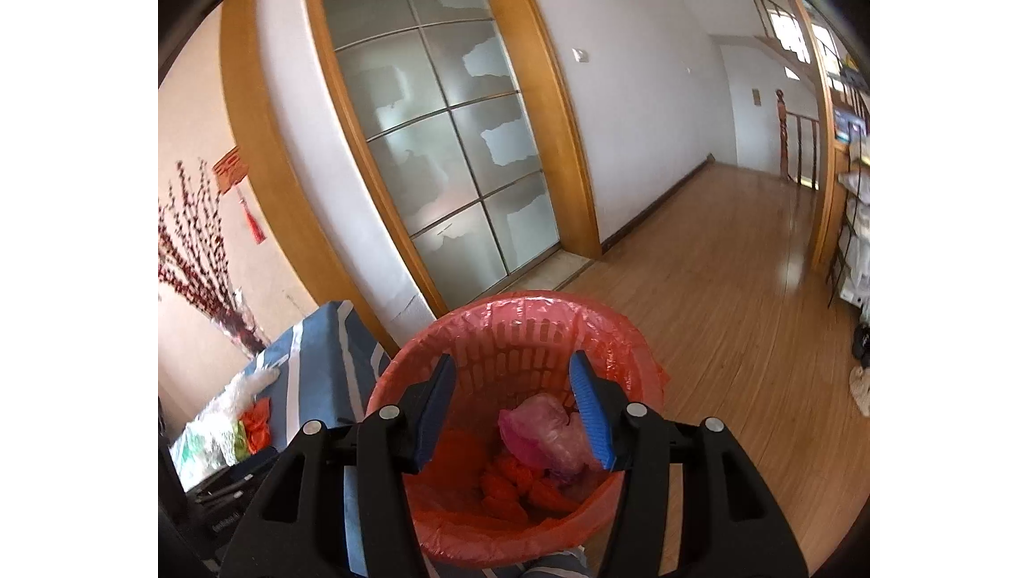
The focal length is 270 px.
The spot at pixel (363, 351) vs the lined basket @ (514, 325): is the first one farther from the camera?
yes
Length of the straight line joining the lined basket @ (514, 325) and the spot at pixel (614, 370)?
~13.7 centimetres
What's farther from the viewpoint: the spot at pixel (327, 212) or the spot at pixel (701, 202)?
the spot at pixel (701, 202)
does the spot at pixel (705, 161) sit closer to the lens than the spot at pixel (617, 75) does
no
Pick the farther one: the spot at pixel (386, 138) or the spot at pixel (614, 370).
the spot at pixel (386, 138)
